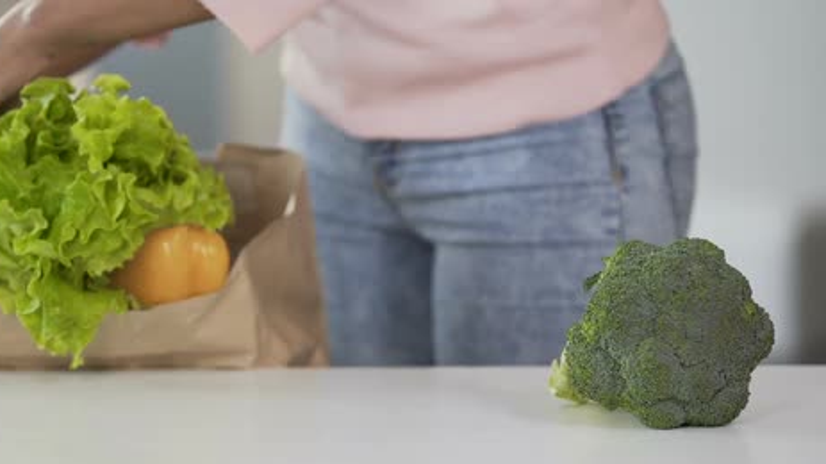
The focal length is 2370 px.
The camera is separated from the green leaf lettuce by 1.77 m.
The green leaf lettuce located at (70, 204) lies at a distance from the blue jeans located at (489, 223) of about 0.47 m.
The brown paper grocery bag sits 1.84 m from the camera.
